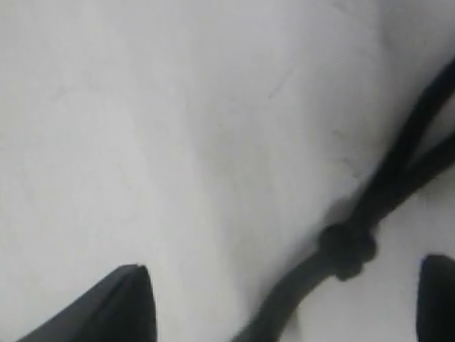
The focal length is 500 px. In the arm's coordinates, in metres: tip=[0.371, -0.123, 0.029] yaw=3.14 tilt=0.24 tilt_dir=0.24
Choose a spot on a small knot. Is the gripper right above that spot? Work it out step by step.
Small knot: pixel (345, 251)
Spot straight below the gripper: (322, 216)
Offset right in the picture ≈ 0.009 m
Offset up in the picture ≈ -0.010 m
Picture right, in the arm's axes = (cos(yaw), sin(yaw)) = (cos(3.14), sin(3.14)) = (-1.000, 0.002)
Picture up, in the arm's axes = (-sin(yaw), cos(yaw)) = (-0.002, -1.000)
Move = offset right · picture right + offset up · picture up = 0.009 · (-1.000, 0.002) + (-0.010) · (-0.002, -1.000) = (-0.009, 0.010) m
Target = tip + move = (0.371, -0.123) + (-0.009, 0.010) = (0.362, -0.113) m
Length of the move = √((-0.009)² + 0.010²) = 0.013 m
Lined up (within 0.02 m)? 0.013 < 0.02, so yes
